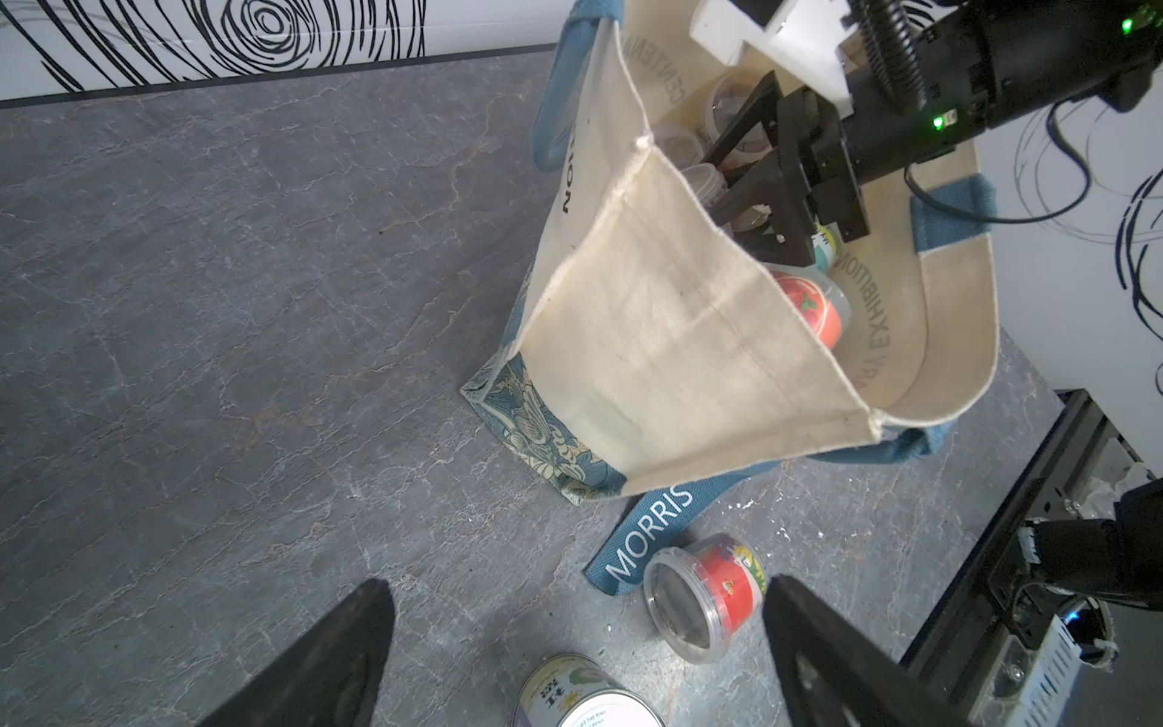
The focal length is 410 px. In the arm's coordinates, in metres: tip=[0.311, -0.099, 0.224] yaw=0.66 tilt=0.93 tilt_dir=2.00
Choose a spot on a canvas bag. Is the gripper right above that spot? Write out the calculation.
Canvas bag: at (684, 374)
Where the gripper would land: (487, 576)
Error right in the picture ≈ 0.059 m
Error up in the picture ≈ 0.076 m
Picture right, in the arm's axes = (cos(yaw), sin(yaw)) = (cos(0.66), sin(0.66)) = (0.790, 0.613)
Picture up, in the arm's axes = (-sin(yaw), cos(yaw)) = (-0.613, 0.790)
Move = error right · picture right + error up · picture up = 0.059 · (0.790, 0.613) + 0.076 · (-0.613, 0.790) = (0.000, 0.096) m
New position = tip + move = (0.311, -0.099) + (0.000, 0.096) = (0.311, -0.003) m
Distance to move = √(0.000² + 0.096²) = 0.096 m
Lined up (within 0.02 m)? 0.096 ≥ 0.02, so no
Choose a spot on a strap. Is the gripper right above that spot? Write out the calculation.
Strap: at (579, 31)
Where the gripper would land: (487, 576)
Error right in the picture ≈ 0.000 m
Error up in the picture ≈ 0.202 m
Picture right, in the arm's axes = (cos(yaw), sin(yaw)) = (cos(0.66), sin(0.66)) = (0.790, 0.613)
Picture up, in the arm's axes = (-sin(yaw), cos(yaw)) = (-0.613, 0.790)
Move = error right · picture right + error up · picture up = 0.000 · (0.790, 0.613) + 0.202 · (-0.613, 0.790) = (-0.124, 0.160) m
New position = tip + move = (0.311, -0.099) + (-0.124, 0.160) = (0.187, 0.061) m
Distance to move = √((-0.124)² + 0.160²) = 0.202 m
Lined up (within 0.02 m)? 0.202 ≥ 0.02, so no
